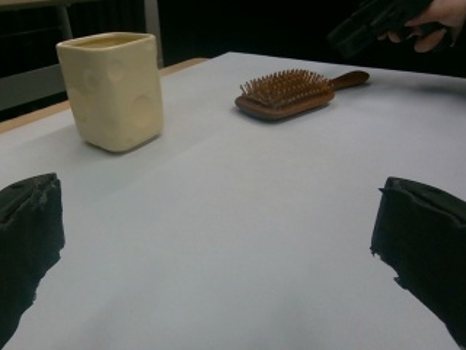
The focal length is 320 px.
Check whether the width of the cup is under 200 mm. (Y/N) Y
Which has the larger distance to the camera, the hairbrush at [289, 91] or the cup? the hairbrush
